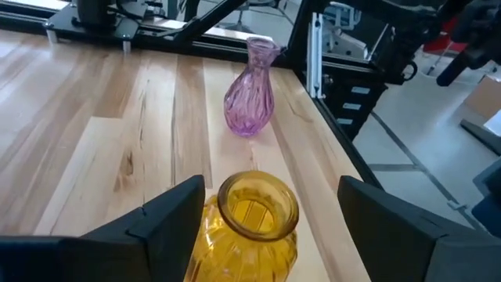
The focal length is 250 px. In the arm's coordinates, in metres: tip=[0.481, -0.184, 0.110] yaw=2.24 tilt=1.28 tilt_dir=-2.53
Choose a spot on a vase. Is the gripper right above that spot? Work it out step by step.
Vase: pixel (249, 103)
Spot straight below the gripper: below the picture
Gap right in the picture ≈ -0.002 m
Gap up in the picture ≈ 0.185 m
Picture right, in the arm's axes = (cos(yaw), sin(yaw)) = (cos(2.24), sin(2.24)) = (-0.620, 0.784)
Picture up, in the arm's axes = (-sin(yaw), cos(yaw)) = (-0.784, -0.620)
Move = gap right × picture right + gap up × picture up = -0.002 × (-0.620, 0.784) + 0.185 × (-0.784, -0.620) = (-0.144, -0.116) m
Goal = tip + move = (0.481, -0.184) + (-0.144, -0.116) = (0.337, -0.300) m
Distance to move = √((-0.144)² + (-0.116)²) = 0.185 m
Lined up (within 0.02 m)? 0.185 ≥ 0.02, so no
